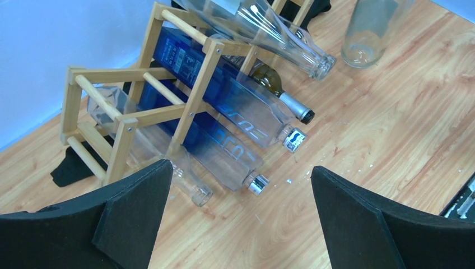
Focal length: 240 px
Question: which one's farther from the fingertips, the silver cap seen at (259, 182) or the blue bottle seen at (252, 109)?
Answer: The silver cap.

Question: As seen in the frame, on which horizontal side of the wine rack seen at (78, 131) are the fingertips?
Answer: Right.

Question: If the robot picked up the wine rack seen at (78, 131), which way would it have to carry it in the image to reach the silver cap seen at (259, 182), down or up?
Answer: Down.

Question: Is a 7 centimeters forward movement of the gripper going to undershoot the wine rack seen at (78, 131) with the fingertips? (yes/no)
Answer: Yes.

